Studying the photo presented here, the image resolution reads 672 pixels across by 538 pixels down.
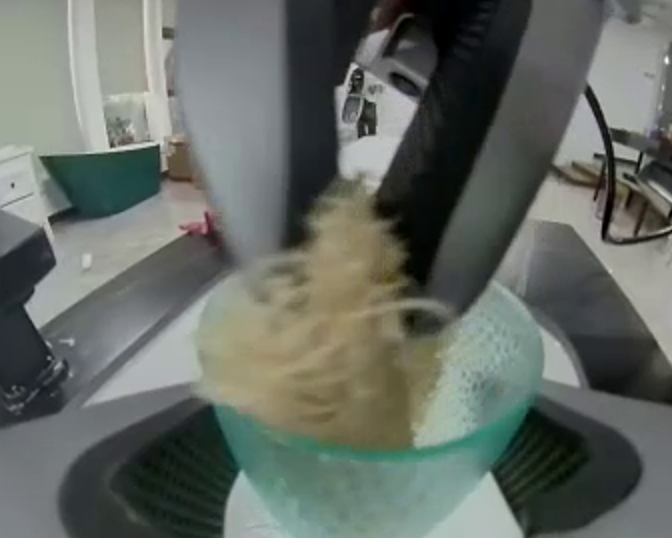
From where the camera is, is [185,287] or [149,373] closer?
[149,373]

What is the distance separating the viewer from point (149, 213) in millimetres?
2493

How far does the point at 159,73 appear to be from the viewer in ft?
9.859

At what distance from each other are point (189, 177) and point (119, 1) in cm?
224.0

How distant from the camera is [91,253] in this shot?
1.862m

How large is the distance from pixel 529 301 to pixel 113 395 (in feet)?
1.065

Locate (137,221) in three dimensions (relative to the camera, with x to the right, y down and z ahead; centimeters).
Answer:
(-171.8, -37.6, 234.0)

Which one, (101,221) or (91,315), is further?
(101,221)

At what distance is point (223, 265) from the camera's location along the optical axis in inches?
11.74

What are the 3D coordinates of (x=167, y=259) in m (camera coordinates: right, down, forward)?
(-0.180, -0.008, 0.301)

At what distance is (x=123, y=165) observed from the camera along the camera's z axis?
2399 millimetres

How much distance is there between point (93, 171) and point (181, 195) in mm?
901

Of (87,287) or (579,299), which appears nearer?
(579,299)

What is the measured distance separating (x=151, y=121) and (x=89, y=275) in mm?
2573

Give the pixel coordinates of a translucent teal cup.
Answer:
[371, 459]

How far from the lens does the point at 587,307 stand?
218 mm

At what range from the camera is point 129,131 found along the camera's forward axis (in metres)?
2.982

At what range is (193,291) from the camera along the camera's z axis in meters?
0.259
